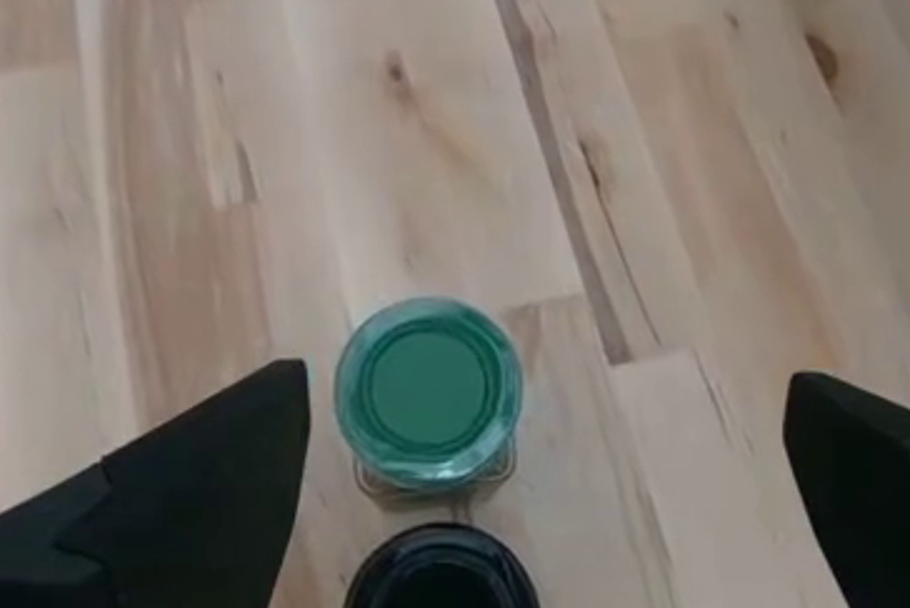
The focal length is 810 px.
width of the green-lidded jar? Maybe 4.4 cm.
